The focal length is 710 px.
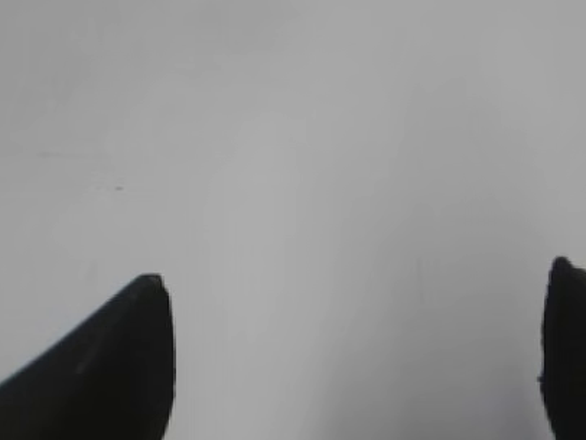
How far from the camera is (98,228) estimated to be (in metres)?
0.40

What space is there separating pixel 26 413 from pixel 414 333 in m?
0.28

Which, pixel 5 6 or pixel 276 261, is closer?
pixel 276 261

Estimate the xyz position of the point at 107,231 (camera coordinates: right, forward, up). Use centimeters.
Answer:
(-9.9, 39.5, -0.6)

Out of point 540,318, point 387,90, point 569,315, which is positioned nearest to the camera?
point 569,315

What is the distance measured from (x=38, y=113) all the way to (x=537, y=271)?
30.5cm

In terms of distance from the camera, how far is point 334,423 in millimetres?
331

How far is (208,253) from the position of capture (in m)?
0.38

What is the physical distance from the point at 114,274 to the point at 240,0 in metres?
0.21

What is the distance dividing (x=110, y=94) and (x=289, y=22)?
0.12m

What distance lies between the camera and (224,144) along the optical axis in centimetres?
41.6

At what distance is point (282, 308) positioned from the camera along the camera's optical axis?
361mm

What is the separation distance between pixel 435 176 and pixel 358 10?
0.14 meters

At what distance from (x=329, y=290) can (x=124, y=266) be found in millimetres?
108

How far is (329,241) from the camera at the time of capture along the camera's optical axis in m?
0.38

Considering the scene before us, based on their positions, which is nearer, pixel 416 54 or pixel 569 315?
pixel 569 315

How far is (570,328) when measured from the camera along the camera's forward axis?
0.362 ft

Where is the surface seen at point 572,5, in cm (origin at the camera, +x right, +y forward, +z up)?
(18.3, 44.3, 14.1)

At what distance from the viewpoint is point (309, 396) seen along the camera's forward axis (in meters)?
0.34

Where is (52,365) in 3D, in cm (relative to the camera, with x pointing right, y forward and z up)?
(-3.0, 9.5, -1.8)

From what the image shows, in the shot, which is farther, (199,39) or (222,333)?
(199,39)

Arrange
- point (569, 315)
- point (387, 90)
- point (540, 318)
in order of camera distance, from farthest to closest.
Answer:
point (387, 90) > point (540, 318) > point (569, 315)

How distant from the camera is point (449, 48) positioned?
43.6 centimetres
